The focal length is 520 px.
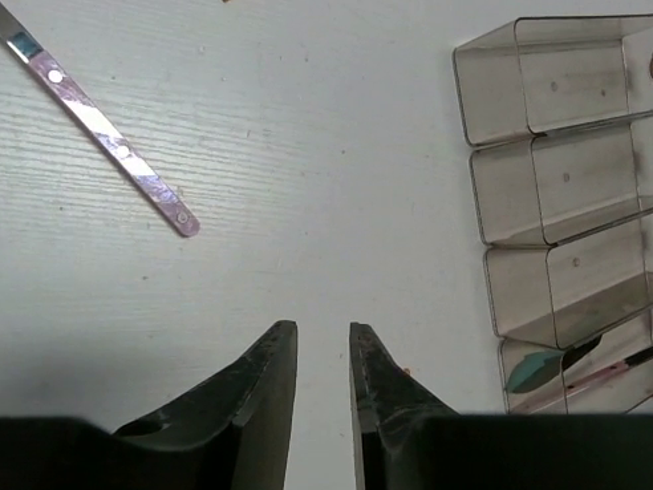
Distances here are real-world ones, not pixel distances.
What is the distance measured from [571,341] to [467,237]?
11.0 cm

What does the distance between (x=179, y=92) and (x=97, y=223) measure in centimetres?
8.7

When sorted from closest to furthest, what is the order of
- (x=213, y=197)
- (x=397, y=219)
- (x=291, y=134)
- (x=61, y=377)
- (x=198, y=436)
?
(x=198, y=436) < (x=61, y=377) < (x=213, y=197) < (x=291, y=134) < (x=397, y=219)

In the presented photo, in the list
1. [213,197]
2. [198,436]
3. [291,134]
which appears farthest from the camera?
[291,134]

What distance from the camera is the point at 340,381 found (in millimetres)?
352

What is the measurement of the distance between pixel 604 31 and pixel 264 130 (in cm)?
32.2

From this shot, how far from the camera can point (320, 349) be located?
344 millimetres

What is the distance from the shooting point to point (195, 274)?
30.5 cm

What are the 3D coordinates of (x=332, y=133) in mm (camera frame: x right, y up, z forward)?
(4, 73, 349)

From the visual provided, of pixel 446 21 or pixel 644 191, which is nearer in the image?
pixel 446 21

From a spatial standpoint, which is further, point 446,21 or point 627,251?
point 627,251

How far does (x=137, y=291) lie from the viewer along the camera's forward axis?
0.290 m

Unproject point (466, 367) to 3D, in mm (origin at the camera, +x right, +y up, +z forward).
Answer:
(112, -97, 407)

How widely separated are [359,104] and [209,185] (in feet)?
0.393

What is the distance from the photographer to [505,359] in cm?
42.1

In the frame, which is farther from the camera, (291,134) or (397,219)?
(397,219)

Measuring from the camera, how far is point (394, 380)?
0.319ft

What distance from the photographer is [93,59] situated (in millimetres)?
281

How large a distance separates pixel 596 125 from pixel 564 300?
0.543 ft

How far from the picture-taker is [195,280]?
0.305 metres

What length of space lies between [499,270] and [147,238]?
26.1 cm

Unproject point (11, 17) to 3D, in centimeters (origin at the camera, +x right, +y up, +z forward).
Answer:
(-15.1, 10.9, 25.8)

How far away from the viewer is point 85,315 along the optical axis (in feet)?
0.908
